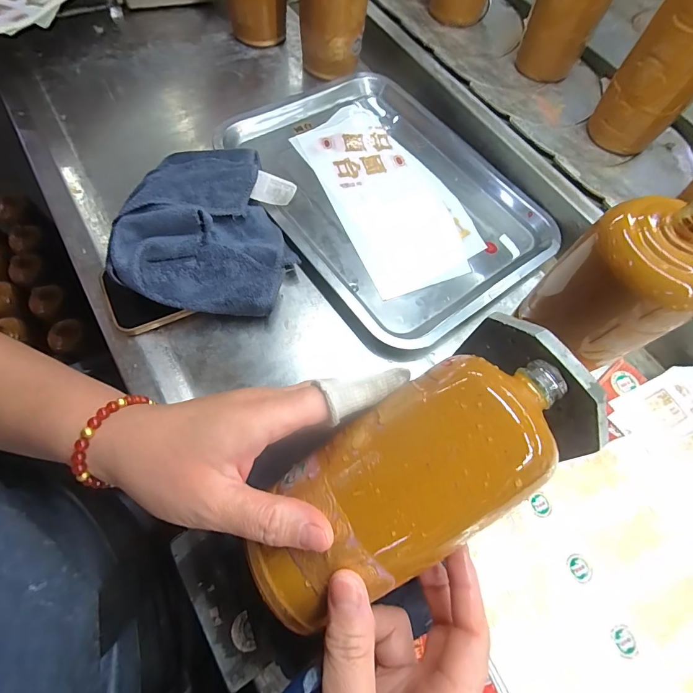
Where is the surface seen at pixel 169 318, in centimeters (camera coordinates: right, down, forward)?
(-15.8, -2.5, 33.5)

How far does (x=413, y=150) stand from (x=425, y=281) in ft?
0.637

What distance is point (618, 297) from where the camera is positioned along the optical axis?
24.4 cm

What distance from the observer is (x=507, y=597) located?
0.270 meters

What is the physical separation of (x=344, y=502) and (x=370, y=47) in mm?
607

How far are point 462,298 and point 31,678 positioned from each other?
39.0 centimetres

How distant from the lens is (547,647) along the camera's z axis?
25.8 cm

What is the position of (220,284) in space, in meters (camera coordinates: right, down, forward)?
(-0.111, -0.055, 0.329)

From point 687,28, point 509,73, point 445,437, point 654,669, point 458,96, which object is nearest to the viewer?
point 445,437

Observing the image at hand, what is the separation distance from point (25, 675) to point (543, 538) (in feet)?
1.044

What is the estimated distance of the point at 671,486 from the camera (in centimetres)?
31.4

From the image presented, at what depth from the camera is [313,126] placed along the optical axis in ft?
1.565

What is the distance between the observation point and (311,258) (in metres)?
0.372

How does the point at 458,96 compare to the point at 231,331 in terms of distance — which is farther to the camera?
the point at 458,96

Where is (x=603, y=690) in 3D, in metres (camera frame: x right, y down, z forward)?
(0.170, 0.228, 0.248)

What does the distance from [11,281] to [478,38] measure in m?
1.051

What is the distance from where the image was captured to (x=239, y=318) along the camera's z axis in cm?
35.2

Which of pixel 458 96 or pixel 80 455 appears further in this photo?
pixel 458 96

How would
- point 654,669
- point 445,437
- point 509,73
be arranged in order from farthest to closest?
1. point 509,73
2. point 654,669
3. point 445,437

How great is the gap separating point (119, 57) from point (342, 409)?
1.993 ft

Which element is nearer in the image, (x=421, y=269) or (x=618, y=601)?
(x=618, y=601)

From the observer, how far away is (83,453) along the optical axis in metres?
0.189

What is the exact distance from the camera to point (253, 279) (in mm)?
335
